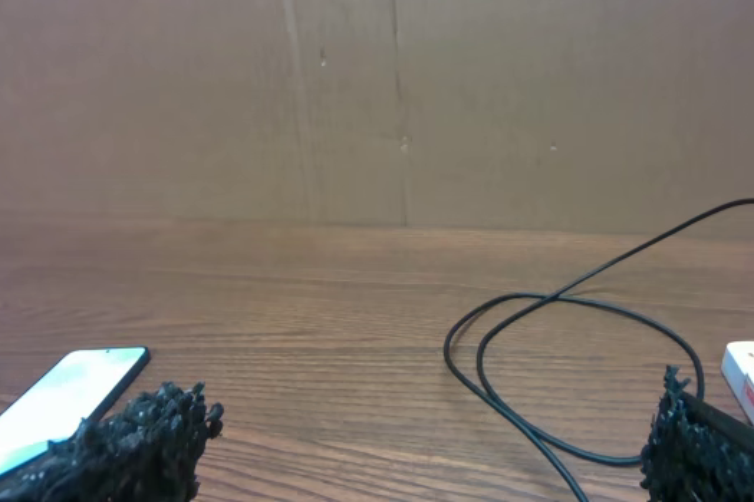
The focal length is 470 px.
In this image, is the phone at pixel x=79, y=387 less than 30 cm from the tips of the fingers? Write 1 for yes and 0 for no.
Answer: 0
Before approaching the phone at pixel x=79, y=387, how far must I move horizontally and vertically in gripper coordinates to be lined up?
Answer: left by 28.5 cm, down by 19.1 cm
